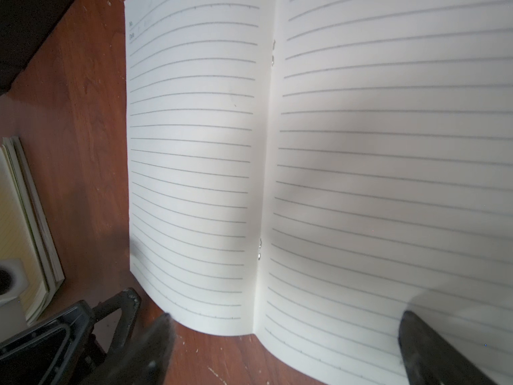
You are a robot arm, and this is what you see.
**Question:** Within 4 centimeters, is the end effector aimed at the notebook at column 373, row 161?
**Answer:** No

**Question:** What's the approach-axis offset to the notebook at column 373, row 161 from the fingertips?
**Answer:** The notebook at column 373, row 161: 3.5 centimeters.

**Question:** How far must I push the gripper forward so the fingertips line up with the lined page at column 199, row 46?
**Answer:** Looks like 8.9 centimeters.

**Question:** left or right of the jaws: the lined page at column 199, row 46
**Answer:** Left, I think.

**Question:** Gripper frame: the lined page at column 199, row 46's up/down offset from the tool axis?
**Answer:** Around 10.2 centimeters up, I think.

